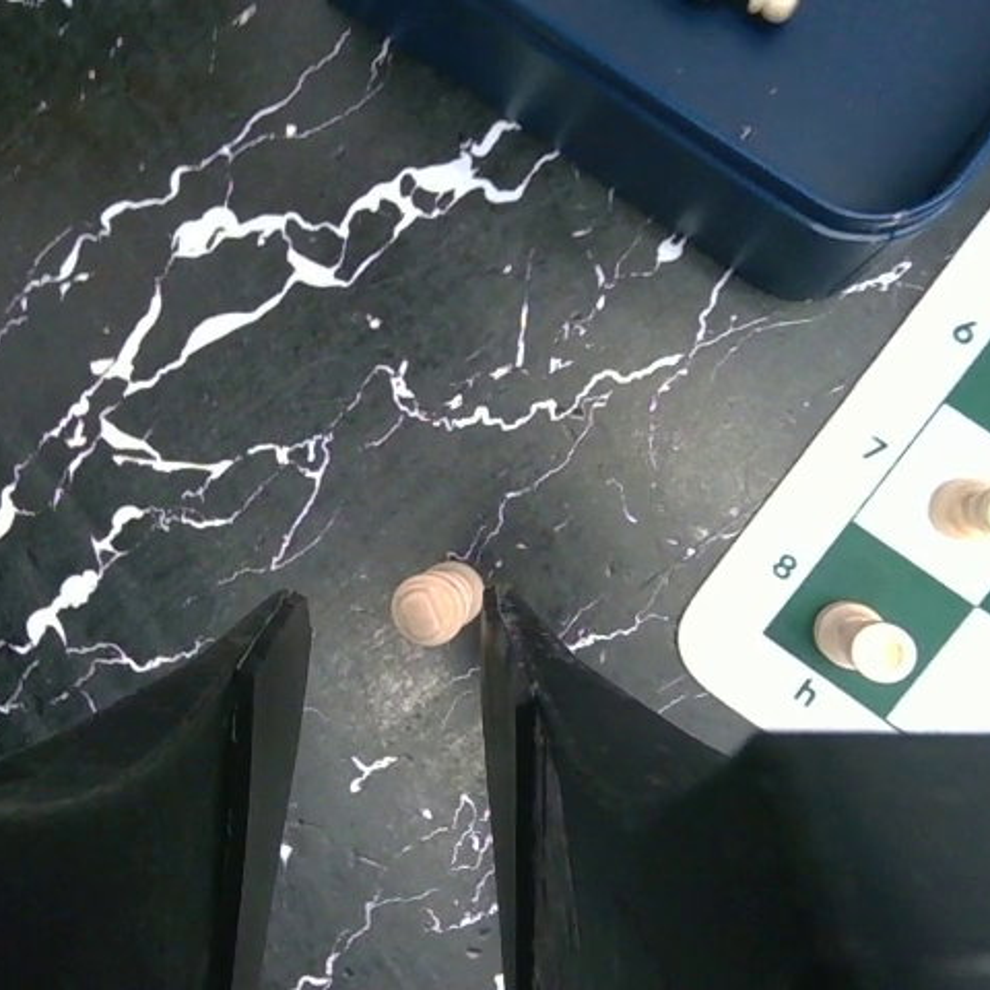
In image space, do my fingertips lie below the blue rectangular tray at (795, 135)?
yes
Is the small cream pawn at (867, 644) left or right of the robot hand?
right
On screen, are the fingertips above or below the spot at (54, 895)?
above
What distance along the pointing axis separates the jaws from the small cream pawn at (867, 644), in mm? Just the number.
20
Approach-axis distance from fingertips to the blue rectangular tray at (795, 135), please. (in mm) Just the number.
136
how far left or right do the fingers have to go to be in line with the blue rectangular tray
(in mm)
right: 103
